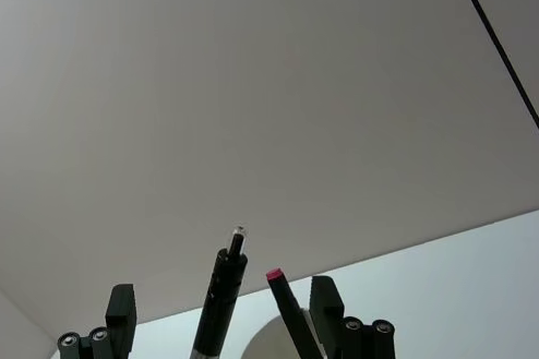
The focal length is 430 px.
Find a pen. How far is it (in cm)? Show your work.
Location: (217, 318)
Endpoints: (203, 306), (232, 314)
Span in the image = √((232 − 203)² + (314 − 306)²) = 30 px
Actual span ≈ 1.2 cm
Depth = focal length × actual span / span in the image = 430 × 1.2 / 30 = 17.2 cm
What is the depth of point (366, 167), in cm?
49.8
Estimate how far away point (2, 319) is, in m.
0.90
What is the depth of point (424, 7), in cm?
39.1
